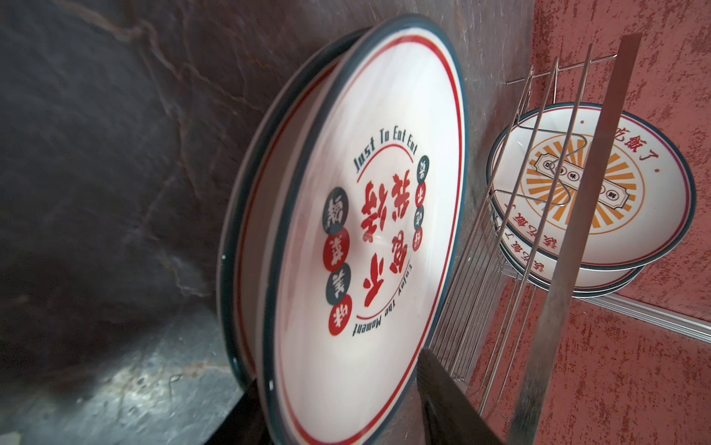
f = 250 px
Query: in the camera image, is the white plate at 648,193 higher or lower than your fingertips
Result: Higher.
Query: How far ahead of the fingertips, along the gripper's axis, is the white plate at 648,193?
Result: 17 cm.
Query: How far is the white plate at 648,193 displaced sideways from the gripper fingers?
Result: 30 cm to the right.
